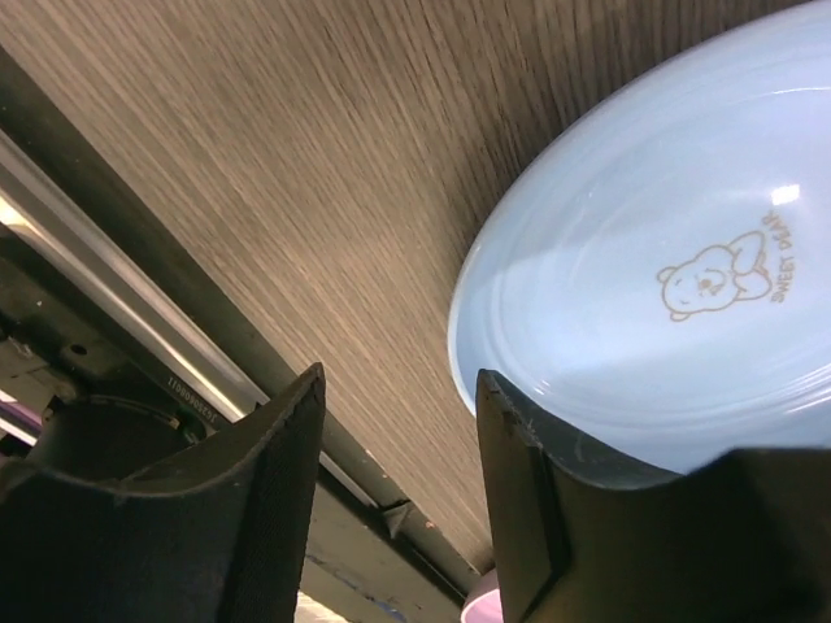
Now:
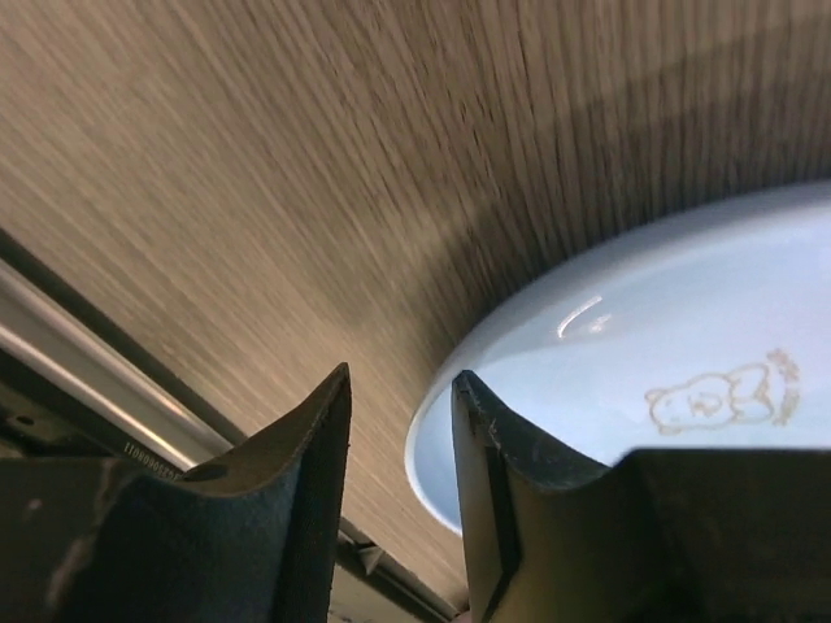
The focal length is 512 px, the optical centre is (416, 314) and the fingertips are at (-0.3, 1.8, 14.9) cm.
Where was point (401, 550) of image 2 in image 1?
[429, 500]
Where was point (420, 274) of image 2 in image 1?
[455, 157]
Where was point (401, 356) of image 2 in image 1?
[434, 249]
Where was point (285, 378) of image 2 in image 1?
[326, 287]
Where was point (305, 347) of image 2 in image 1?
[348, 247]
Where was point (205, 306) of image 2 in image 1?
[259, 209]
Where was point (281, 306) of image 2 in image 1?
[328, 203]
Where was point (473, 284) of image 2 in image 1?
[501, 163]
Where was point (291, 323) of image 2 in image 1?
[337, 221]
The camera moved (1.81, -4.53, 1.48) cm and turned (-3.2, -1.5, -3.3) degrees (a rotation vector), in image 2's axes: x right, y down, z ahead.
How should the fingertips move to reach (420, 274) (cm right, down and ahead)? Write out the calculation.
Match in image 1: (455, 157)
Lens distortion: small
Corrected for the turn = (455, 157) rotated by (3.2, 1.5, 3.3) degrees = (479, 128)
Shift in y = 128 − 274 = -146 px
Pixels from centre = 128 − 314 = -186 px
Depth = (focal length × move down − pixels from centre × move ahead) / shift = (512 × (-4.53) − (-186) × 1.48) / (-146) = (-2319.36 − (-275.28)) / (-146) = -2044.08 / (-146) = 14.0 cm
Right of the camera = (x − centre x) × depth / focal length = (420 − 416) × 14.0 / 512 = 0.1 cm
Down from the camera = (y − centre y) × depth / focal length = (274 − 314) × 14.0 / 512 = -1.1 cm
Offset = (right, down, depth) − fingertips = (0.1, -1.1, 14.0) − (-0.3, 1.8, 14.9) = (0.4, -2.9, -0.9) cm
Between the fingers? no
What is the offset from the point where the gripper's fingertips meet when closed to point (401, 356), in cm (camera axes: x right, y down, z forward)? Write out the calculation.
Match in image 1: (434, 249)
Lens distortion: small
Corrected for the turn = (434, 249) rotated by (3.2, 1.5, 3.3) degrees = (452, 221)
Shift in y = 221 − 356 = -135 px
Pixels from centre = 221 − 314 = -93 px
Depth = (focal length × move down − pixels from centre × move ahead) / shift = (512 × (-4.53) − (-93) × 1.48) / (-135) = (-2319.36 − (-137.64)) / (-135) = -2181.72 / (-135) = 16.2 cm
Right of the camera = (x − centre x) × depth / focal length = (401 − 416) × 16.2 / 512 = -0.5 cm
Down from the camera = (y − centre y) × depth / focal length = (356 − 314) × 16.2 / 512 = 1.3 cm
Offset = (right, down, depth) − fingertips = (-0.5, 1.3, 16.2) − (-0.3, 1.8, 14.9) = (-0.2, -0.5, 1.3) cm
Between the fingers? maybe
